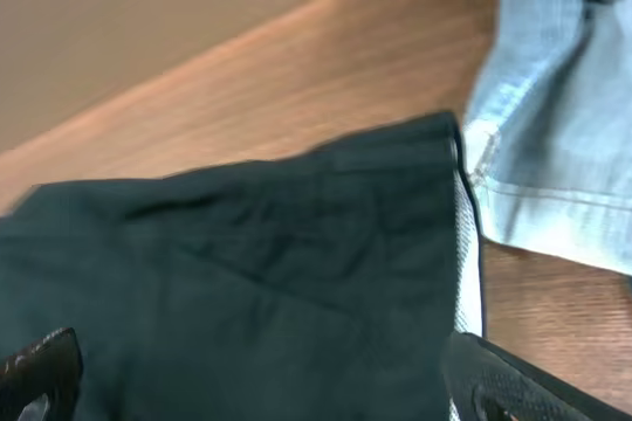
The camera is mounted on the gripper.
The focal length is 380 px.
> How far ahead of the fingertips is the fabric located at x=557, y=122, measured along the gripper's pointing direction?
12.9 cm
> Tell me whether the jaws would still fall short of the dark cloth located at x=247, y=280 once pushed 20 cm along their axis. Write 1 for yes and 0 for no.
0
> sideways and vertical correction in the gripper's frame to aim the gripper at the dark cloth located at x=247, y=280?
1.6 cm left, 6.6 cm down
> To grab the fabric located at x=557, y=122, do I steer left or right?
right
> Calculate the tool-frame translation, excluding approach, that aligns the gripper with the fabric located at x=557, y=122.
15.0 cm right, 3.1 cm up
